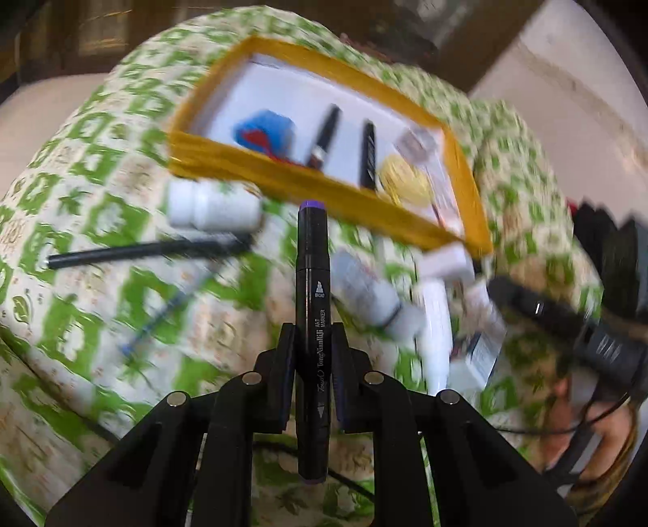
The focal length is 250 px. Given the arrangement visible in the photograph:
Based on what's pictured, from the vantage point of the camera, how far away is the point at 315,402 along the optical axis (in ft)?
0.320

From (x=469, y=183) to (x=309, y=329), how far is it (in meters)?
0.292

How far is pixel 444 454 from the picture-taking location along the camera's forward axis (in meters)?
0.046

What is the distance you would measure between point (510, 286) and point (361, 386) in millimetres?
120

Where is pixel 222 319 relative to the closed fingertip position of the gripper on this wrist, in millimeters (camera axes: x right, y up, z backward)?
(-51, 4, -3)

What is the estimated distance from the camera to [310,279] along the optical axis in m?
0.112

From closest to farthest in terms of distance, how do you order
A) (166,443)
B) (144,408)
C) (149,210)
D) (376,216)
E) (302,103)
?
(166,443)
(144,408)
(149,210)
(376,216)
(302,103)

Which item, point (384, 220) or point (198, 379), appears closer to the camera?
point (198, 379)

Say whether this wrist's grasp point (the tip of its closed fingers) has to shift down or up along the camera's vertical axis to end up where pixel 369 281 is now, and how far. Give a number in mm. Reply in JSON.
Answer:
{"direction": "up", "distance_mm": 25}

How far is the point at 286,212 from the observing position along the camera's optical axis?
181 millimetres

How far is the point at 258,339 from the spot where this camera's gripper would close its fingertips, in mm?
32

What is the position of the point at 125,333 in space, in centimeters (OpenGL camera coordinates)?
(-10.1, -3.6, -10.4)

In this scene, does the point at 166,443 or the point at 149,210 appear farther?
the point at 149,210

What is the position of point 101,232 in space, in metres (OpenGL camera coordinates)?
(-0.132, 0.021, -0.114)

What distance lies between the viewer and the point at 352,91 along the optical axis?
0.281 metres

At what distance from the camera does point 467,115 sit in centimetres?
31.1

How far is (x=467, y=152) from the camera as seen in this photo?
32.3 cm

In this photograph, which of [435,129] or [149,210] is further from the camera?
[435,129]

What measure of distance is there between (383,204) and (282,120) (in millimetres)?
104

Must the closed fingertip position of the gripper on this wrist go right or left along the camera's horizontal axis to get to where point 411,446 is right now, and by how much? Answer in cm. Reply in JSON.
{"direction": "right", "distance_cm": 2.5}

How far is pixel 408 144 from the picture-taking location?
0.842 ft

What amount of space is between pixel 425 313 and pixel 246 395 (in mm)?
147

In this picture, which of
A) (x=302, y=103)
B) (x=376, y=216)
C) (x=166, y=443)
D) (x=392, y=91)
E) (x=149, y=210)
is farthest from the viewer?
(x=392, y=91)

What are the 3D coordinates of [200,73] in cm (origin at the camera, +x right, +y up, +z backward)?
(-12.8, 22.1, -20.2)

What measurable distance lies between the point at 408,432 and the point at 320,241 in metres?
0.092

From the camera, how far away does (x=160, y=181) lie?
0.147 meters

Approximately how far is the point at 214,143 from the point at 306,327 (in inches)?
4.58
